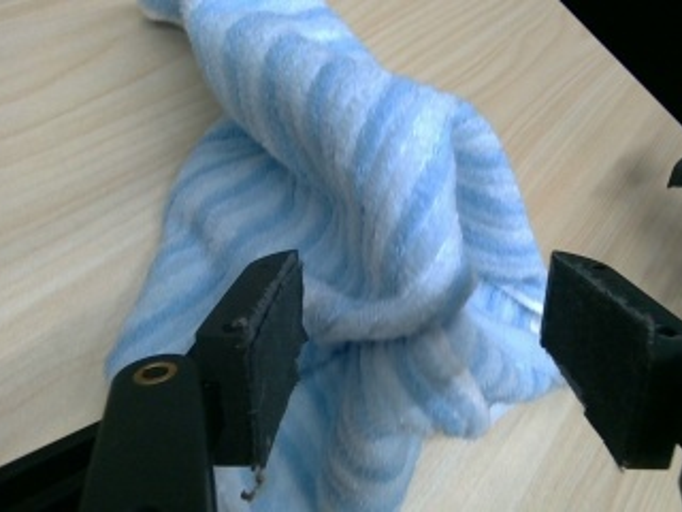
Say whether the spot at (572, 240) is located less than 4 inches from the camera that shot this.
No.
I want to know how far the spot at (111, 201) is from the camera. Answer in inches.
7.4
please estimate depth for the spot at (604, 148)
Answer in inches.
11.7
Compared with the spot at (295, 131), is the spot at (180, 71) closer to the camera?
No.
